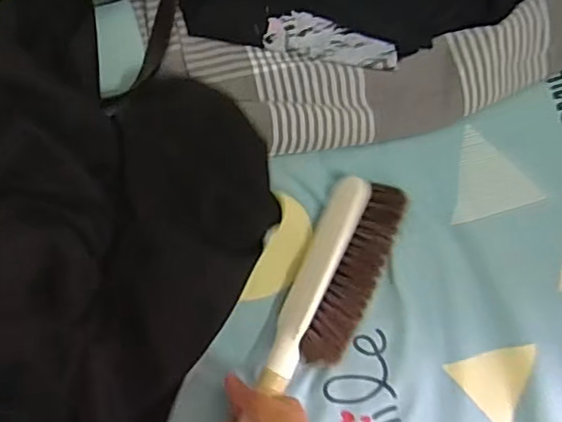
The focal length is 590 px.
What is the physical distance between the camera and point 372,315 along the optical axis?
685mm

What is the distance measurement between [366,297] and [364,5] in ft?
1.046

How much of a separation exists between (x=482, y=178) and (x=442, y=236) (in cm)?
8.7

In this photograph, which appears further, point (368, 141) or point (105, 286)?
point (368, 141)

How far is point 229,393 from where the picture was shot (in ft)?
2.028

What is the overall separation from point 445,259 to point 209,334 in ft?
0.946

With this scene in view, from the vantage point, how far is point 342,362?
26.33 inches

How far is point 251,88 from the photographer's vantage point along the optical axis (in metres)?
0.650

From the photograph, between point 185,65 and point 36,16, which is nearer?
point 36,16

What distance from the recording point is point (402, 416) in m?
0.688

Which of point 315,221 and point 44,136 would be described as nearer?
point 44,136

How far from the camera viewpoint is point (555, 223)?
0.767 metres

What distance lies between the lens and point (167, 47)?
2.060ft

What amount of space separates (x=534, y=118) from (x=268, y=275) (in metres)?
0.374

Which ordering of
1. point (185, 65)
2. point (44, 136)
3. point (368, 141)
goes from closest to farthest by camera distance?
point (44, 136) → point (185, 65) → point (368, 141)

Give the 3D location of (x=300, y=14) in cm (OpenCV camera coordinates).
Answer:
(1.6, -21.0, 64.8)

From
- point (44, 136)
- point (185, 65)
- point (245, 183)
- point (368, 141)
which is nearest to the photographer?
point (44, 136)

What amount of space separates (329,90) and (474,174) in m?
0.199

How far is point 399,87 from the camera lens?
0.696 m

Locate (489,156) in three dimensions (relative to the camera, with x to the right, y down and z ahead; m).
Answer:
(0.233, -0.064, 0.752)

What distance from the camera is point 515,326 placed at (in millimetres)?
726

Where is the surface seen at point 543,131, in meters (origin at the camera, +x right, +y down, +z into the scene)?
(0.301, -0.095, 0.779)

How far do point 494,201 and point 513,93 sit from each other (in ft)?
0.439
